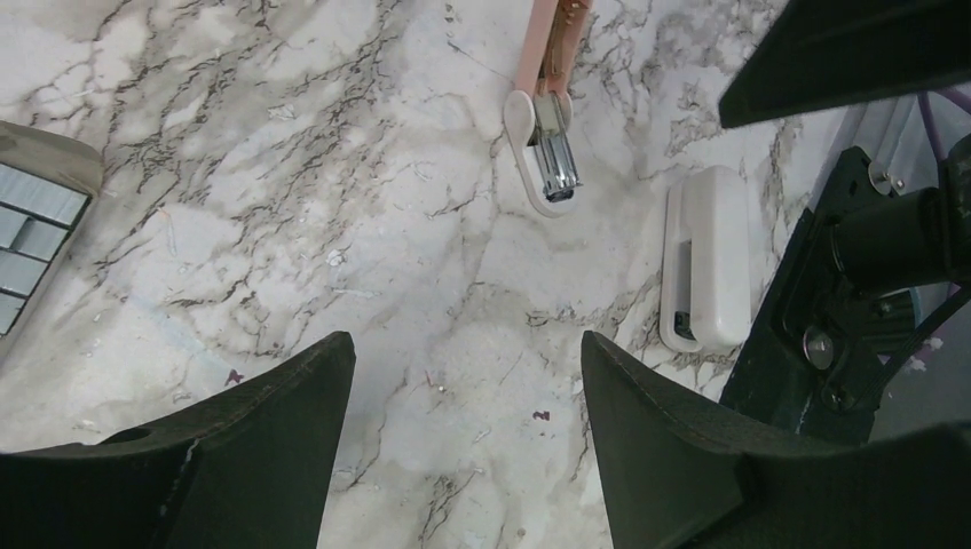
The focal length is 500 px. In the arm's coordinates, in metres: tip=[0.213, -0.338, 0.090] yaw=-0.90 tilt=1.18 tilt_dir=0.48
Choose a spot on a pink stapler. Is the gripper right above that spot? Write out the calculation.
Pink stapler: at (537, 111)
Going straight down, the gripper lands at: (400, 365)
Gap right in the picture ≈ 0.058 m
Gap up in the picture ≈ 0.126 m
Picture right, in the arm's axes = (cos(yaw), sin(yaw)) = (cos(-0.90), sin(-0.90)) = (0.622, -0.783)
Picture up, in the arm's axes = (-sin(yaw), cos(yaw)) = (0.783, 0.622)
Move = gap right × picture right + gap up × picture up = 0.058 × (0.622, -0.783) + 0.126 × (0.783, 0.622) = (0.135, 0.033) m
New position = tip + move = (0.213, -0.338) + (0.135, 0.033) = (0.348, -0.305) m
Length of the move = √(0.135² + 0.033²) = 0.139 m
Lined up (within 0.02 m)? 0.139 ≥ 0.02, so no
